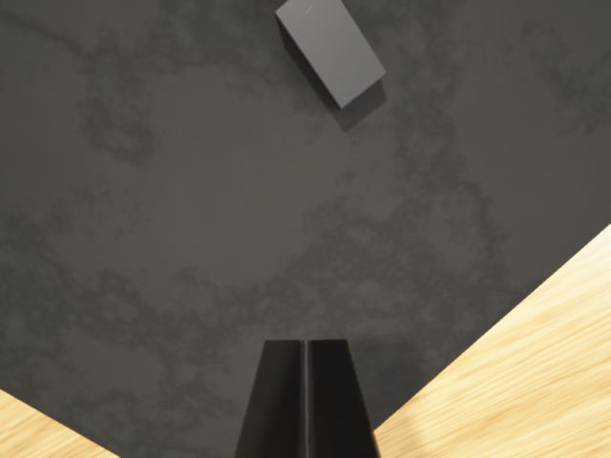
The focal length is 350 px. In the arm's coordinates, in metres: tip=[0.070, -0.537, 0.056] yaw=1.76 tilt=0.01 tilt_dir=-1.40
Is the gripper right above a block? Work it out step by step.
Block: pixel (331, 47)
Going straight down, the gripper lands at: (306, 236)
Gap right in the image ≈ 0.011 m
Gap up in the image ≈ 0.091 m
Image right, in the arm's axes = (cos(yaw), sin(yaw)) = (cos(1.76), sin(1.76)) = (-0.188, 0.982)
Image up, in the arm's axes = (-sin(yaw), cos(yaw)) = (-0.982, -0.188)
Move = gap right × image right + gap up × image up = 0.011 × (-0.188, 0.982) + 0.091 × (-0.982, -0.188) = (-0.091, -0.006) m
New position = tip + move = (0.070, -0.537) + (-0.091, -0.006) = (-0.021, -0.543) m
Distance to move = √((-0.091)² + (-0.006)²) = 0.091 m
Lined up (within 0.02 m)? 0.091 ≥ 0.02, so no
